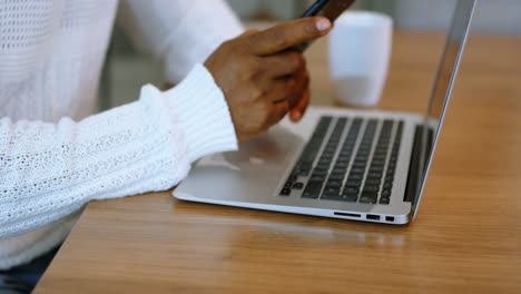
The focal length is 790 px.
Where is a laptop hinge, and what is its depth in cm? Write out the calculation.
Position in the image: (415, 164)
Edge pixels: (408, 202), (422, 125)
Span in the image = sqrt((422 - 408)**2 + (202 - 125)**2) = 78 px
Actual span ~ 7.7 cm
Depth = focal length * actual span / span in the image = 790 * 7.7 / 78 = 78.0 cm
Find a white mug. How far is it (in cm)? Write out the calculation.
Position in the image: (360, 56)
Edge pixels: (355, 105), (365, 11)
Span in the image = sqrt((365 - 355)**2 + (105 - 11)**2) = 95 px
Actual span ~ 12.5 cm
Depth = focal length * actual span / span in the image = 790 * 12.5 / 95 = 103.9 cm
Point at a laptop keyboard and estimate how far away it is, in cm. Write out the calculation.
Position in the image: (347, 162)
Edge pixels: (279, 194), (401, 139)
Span in the image = sqrt((401 - 279)**2 + (194 - 139)**2) = 134 px
Actual span ~ 14.0 cm
Depth = focal length * actual span / span in the image = 790 * 14.0 / 134 = 82.5 cm
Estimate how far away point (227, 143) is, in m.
0.810
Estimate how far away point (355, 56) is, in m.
1.040
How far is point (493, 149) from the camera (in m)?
0.886
